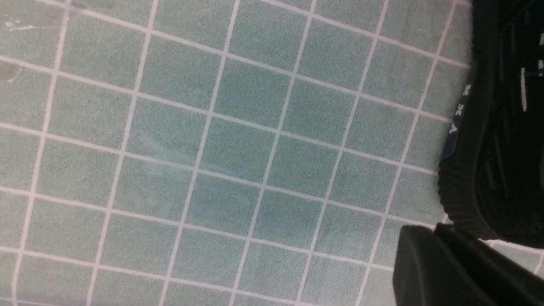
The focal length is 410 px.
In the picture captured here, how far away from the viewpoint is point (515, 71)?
0.258 meters

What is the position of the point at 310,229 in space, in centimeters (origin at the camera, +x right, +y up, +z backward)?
(2.8, -5.7, -30.4)

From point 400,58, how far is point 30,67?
24.3 centimetres

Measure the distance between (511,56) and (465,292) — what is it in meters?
0.223

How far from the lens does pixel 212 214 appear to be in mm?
292

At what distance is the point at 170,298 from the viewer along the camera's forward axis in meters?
0.298

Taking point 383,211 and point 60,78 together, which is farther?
point 383,211

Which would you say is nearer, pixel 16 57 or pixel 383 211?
pixel 16 57

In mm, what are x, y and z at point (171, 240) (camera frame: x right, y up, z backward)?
(-71, -61, -291)

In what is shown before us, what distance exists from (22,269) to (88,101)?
0.406 feet

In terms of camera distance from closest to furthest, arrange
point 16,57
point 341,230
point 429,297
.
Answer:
point 429,297 → point 16,57 → point 341,230

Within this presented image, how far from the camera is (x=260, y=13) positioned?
274 millimetres

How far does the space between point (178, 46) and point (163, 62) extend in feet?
0.047

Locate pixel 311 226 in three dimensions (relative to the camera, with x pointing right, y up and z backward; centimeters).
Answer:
(2.9, -5.4, -30.4)

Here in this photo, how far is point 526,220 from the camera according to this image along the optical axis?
258 mm

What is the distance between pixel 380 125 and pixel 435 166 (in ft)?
0.177

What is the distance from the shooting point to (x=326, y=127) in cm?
29.3

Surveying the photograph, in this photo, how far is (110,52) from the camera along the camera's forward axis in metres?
0.266

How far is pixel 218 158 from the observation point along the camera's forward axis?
0.940 feet

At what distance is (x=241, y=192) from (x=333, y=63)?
4.33 inches

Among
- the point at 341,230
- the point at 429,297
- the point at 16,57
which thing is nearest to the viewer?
the point at 429,297

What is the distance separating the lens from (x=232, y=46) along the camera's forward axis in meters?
0.275

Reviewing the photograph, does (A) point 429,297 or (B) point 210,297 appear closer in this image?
(A) point 429,297
